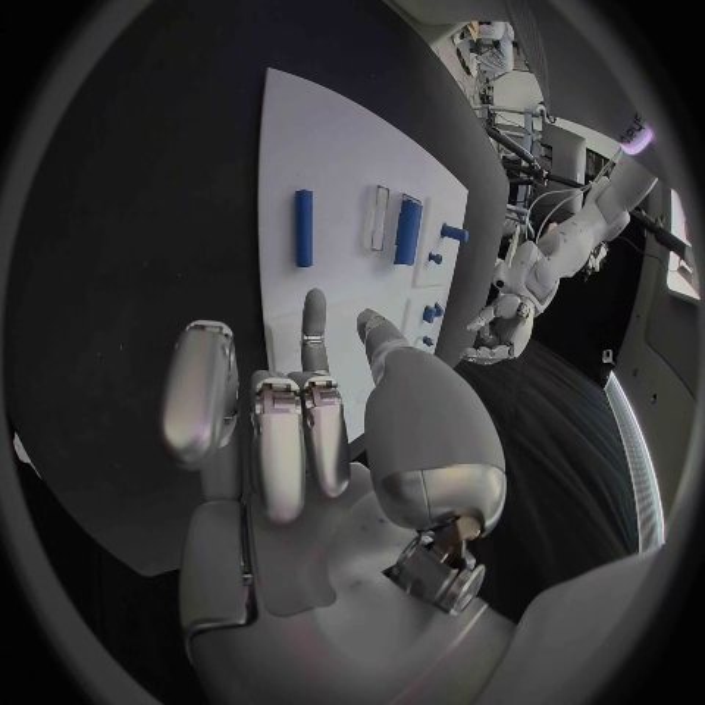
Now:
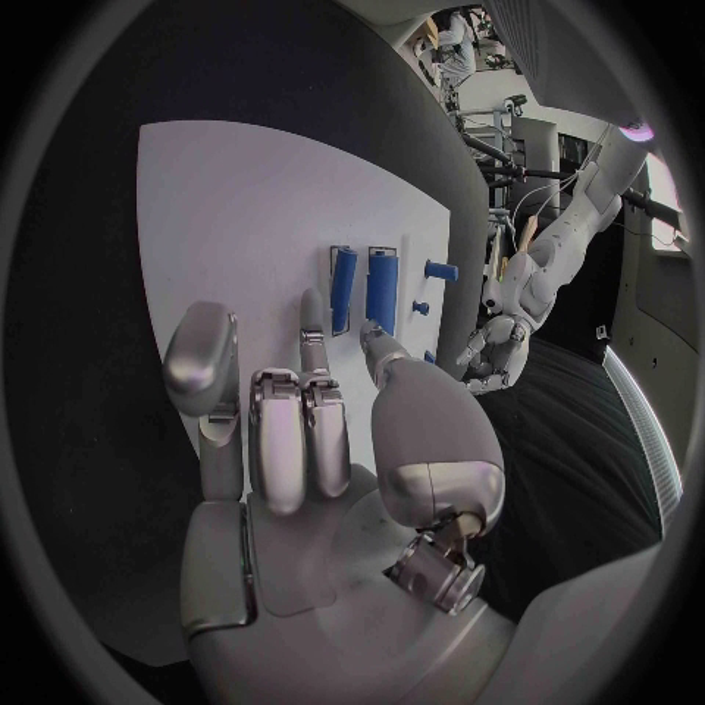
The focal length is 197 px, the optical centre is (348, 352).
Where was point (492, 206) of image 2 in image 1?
[514, 203]
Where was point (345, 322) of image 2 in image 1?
[380, 243]
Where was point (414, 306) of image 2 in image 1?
[430, 256]
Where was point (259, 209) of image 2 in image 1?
[336, 148]
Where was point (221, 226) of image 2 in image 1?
[312, 151]
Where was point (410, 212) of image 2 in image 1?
[434, 181]
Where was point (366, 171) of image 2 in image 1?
[405, 142]
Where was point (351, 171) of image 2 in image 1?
[395, 140]
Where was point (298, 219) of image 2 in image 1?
[359, 163]
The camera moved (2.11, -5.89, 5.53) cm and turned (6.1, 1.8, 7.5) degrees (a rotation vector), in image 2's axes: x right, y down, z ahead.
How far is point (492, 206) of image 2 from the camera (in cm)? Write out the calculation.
Match in image 1: (514, 203)
Lens distortion: too large to triangulate
Depth: about 101.5 cm
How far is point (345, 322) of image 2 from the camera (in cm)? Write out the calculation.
Match in image 1: (380, 243)
Lens distortion: too large to triangulate
Depth: about 16.0 cm
